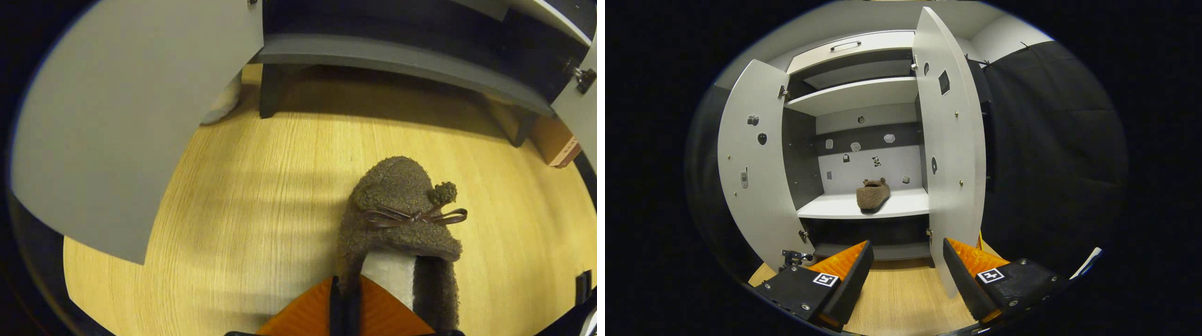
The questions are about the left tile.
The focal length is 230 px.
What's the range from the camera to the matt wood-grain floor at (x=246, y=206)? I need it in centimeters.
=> around 24.2 centimeters
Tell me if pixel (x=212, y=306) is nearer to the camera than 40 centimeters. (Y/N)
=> Y
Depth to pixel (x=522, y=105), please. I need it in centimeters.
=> around 18.0 centimeters
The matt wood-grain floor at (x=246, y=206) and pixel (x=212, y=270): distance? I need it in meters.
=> around 0.090 meters
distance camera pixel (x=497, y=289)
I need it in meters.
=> around 0.151 meters
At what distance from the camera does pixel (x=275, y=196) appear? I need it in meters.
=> around 0.246 meters
